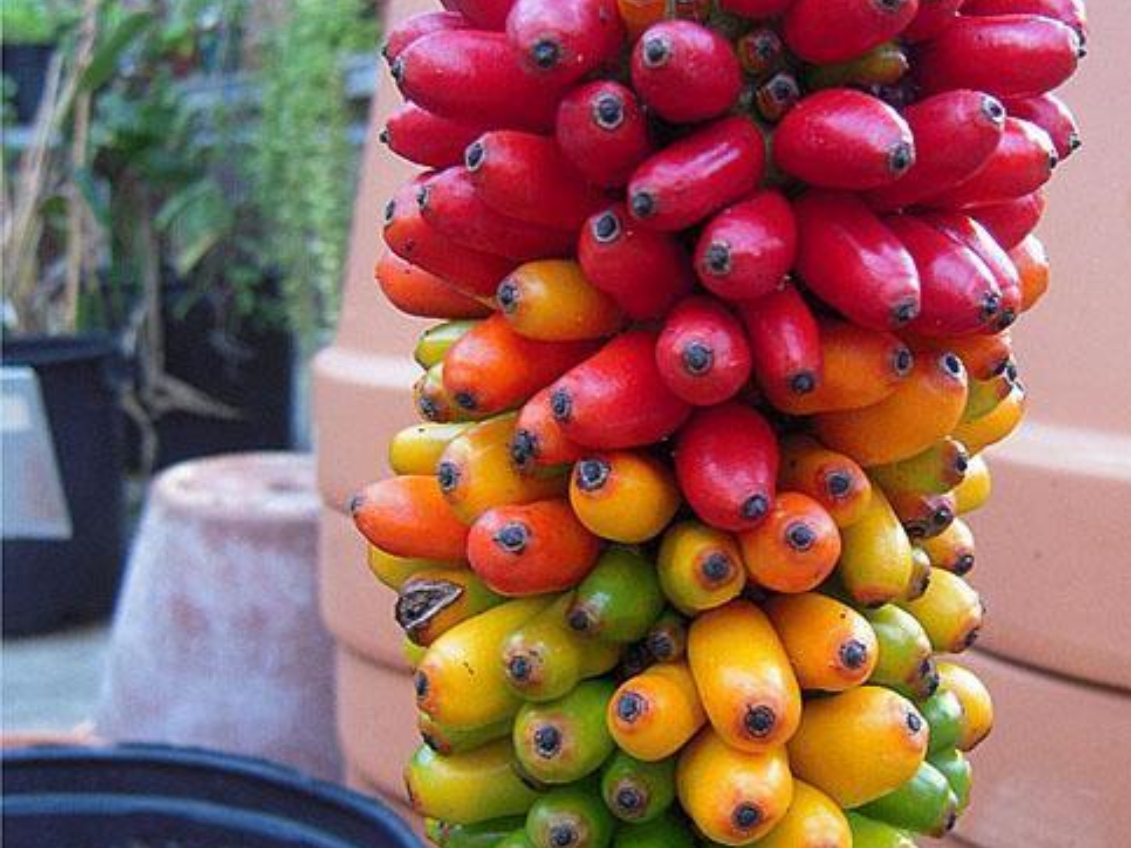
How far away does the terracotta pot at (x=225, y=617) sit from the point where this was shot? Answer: 1118 mm.
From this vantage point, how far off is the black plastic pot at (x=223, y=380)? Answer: 2167 mm.
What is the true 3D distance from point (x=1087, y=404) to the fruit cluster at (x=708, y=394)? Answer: 249 mm.
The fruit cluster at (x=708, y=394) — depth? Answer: 487 mm.
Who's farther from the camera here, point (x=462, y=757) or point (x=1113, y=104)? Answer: Point (x=1113, y=104).
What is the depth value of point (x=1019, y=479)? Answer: 714 mm.
